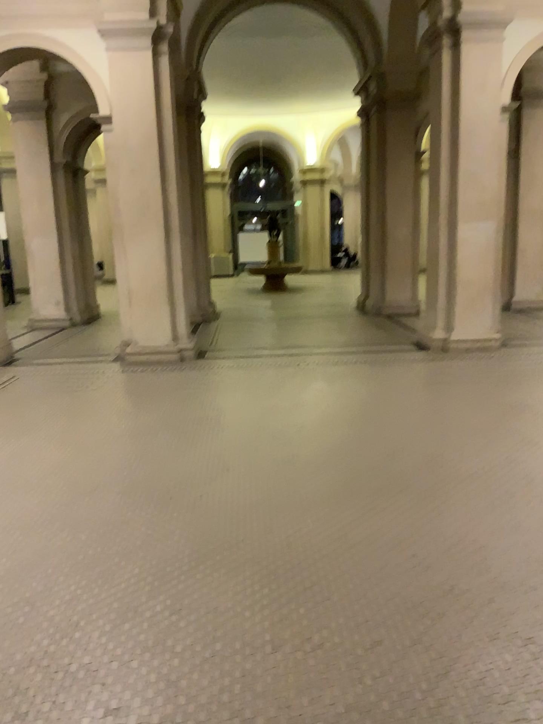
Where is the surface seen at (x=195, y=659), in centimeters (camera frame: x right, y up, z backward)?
(-29, -117, -231)

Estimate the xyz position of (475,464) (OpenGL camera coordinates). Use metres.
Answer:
(1.44, -0.77, -4.21)

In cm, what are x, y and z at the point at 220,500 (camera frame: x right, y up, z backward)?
(-31, -91, -373)

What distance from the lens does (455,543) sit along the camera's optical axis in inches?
123

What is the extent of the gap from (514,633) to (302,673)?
2.89ft

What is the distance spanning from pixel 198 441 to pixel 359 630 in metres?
2.55

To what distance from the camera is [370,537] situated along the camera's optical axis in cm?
322

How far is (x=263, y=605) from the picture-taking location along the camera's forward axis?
104 inches

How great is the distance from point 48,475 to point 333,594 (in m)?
2.39

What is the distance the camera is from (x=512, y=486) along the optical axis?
3.82 meters

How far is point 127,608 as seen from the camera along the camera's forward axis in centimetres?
264

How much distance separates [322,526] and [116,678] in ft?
4.77

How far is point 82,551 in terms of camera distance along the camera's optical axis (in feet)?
10.3

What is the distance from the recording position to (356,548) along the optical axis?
3100 mm

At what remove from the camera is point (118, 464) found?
14.3 ft

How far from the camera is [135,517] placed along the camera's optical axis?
11.6ft
